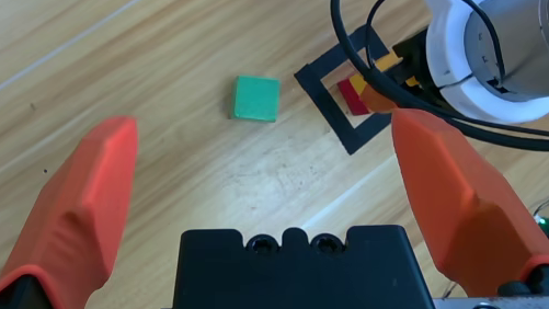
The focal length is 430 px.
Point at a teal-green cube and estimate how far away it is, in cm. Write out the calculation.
Pixel: (255, 95)
Endpoints: (234, 96), (278, 100)
Size in pixels = √((278 − 234)² + (100 − 96)²) = 44 px
Real size ≈ 4.2 cm
Distance from the camera = focal length × real size ÷ size in pixels = 430 × 4.2 ÷ 44 = 41.0 cm
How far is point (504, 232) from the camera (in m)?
0.088
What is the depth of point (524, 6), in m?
0.232
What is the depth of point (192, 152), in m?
0.430
